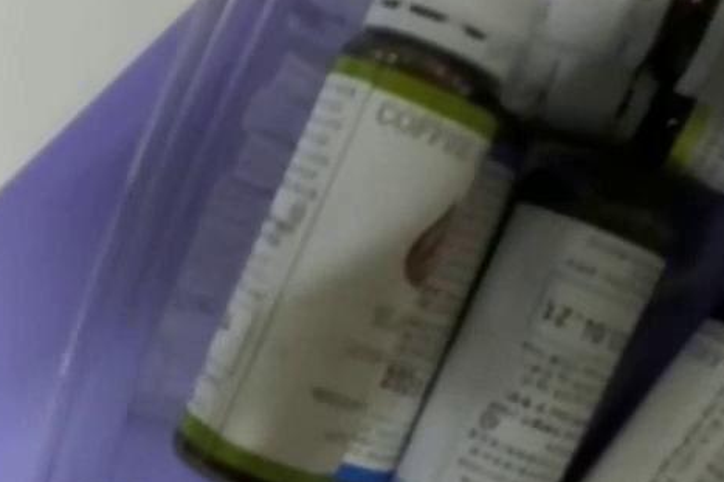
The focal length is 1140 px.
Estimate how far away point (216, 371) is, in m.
0.171
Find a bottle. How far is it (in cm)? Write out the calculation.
Location: (397, 137)
Opposite edges: (284, 180), (438, 250)
Apparent span = sqrt((438 - 284)^2 + (250 - 180)^2) = 169 px
True span: about 2.4 cm
Distance = focal length * true span / apparent span = 1140 * 2.4 / 169 = 16.2 cm
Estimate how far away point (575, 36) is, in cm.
15.3
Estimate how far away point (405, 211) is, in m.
0.158
